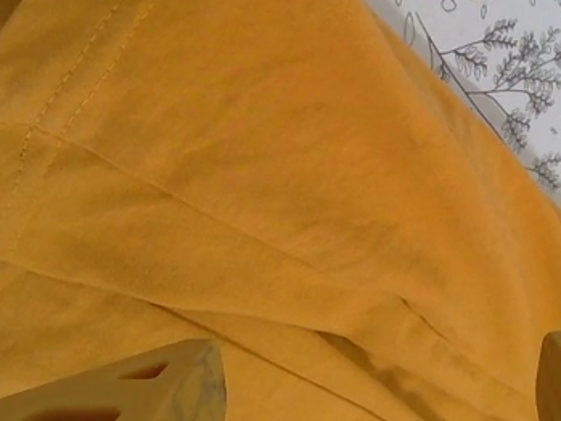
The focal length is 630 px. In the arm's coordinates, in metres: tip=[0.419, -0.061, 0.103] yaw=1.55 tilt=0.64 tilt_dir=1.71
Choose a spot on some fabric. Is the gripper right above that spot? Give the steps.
Fabric: at (114, 167)
Where the gripper would land: (181, 185)
Gap right in the picture: about -0.015 m
Gap up in the picture: about 0.009 m
Picture right, in the arm's axes = (cos(yaw), sin(yaw)) = (cos(1.55), sin(1.55)) = (0.021, 1.000)
Picture up, in the arm's axes = (-sin(yaw), cos(yaw)) = (-1.000, 0.021)
Move = gap right * picture right + gap up * picture up = -0.015 * (0.021, 1.000) + 0.009 * (-1.000, 0.021) = (-0.009, -0.015) m
Goal = tip + move = (0.419, -0.061) + (-0.009, -0.015) = (0.410, -0.076) m
Distance to move = sqrt((-0.009)^2 + (-0.015)^2) = 0.017 m
Lined up (within 0.02 m)? 0.017 < 0.02, so yes
